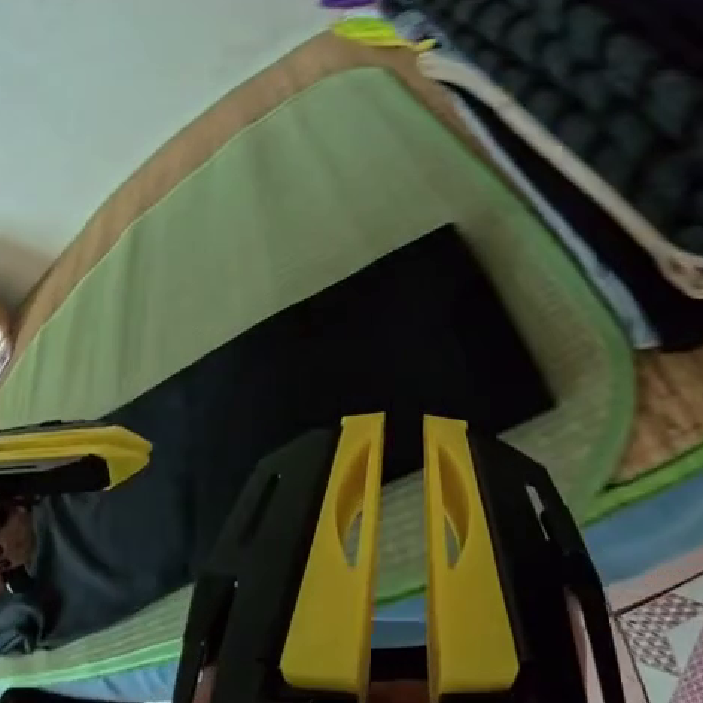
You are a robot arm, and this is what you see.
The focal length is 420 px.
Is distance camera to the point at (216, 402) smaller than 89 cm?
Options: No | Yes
Yes
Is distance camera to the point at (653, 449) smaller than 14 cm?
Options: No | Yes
No
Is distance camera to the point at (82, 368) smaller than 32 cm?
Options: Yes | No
No
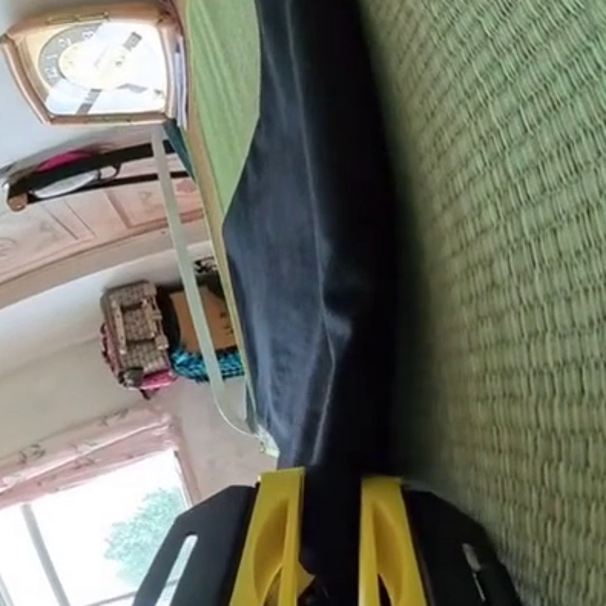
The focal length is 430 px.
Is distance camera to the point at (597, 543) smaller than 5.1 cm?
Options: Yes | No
No
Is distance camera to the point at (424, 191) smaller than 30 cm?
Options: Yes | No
Yes
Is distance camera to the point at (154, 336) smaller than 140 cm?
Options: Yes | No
No
